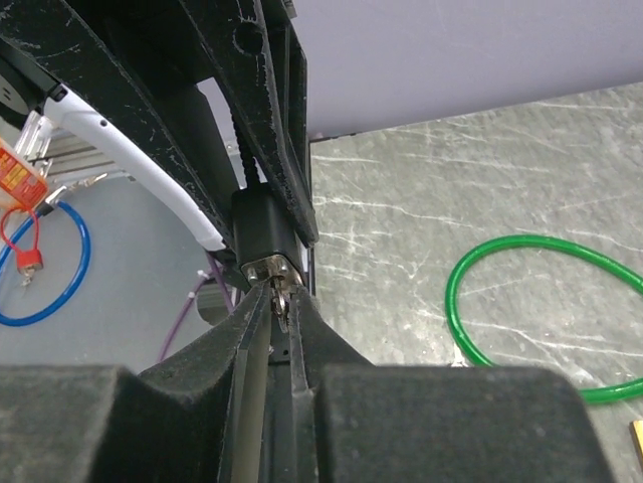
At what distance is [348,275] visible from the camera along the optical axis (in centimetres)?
55.1

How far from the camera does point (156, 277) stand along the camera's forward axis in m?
0.601

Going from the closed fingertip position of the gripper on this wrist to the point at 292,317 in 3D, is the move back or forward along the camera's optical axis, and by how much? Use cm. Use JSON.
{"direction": "back", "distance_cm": 3.6}

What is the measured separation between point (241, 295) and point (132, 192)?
312 mm

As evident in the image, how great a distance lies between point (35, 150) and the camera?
84.9cm

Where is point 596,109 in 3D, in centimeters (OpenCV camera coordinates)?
(38.0, -18.4, 62.2)

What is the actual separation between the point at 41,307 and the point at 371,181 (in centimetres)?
51.2

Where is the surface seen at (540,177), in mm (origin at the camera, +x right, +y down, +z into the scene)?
(281, -82, 576)

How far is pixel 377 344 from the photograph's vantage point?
1.621ft

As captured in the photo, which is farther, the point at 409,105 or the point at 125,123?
the point at 409,105

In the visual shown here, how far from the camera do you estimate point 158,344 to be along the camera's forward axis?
54.2cm

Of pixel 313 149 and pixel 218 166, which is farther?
pixel 313 149

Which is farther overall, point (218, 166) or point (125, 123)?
point (218, 166)

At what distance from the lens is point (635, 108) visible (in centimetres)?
60.8

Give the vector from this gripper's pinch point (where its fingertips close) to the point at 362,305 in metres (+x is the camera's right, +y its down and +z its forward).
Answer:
(0.062, 0.058, 0.376)

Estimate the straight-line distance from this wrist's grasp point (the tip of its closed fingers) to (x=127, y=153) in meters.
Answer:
0.291

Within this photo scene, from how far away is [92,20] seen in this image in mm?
109

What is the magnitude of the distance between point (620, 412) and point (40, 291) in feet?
2.405

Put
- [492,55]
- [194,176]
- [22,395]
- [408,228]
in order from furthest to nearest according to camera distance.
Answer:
[492,55]
[408,228]
[194,176]
[22,395]

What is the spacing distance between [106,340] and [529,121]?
65.8 cm

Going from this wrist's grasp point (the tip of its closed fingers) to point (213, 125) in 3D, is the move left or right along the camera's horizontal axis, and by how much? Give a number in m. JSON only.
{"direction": "left", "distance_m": 0.030}

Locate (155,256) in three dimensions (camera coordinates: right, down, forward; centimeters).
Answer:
(-24.4, 2.1, 62.4)

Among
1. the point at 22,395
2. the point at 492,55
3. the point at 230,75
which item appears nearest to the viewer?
the point at 22,395

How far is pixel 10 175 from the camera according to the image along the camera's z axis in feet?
2.227

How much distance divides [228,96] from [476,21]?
0.567 m

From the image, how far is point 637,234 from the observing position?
20.00 inches

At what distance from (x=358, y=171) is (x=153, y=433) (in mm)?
622
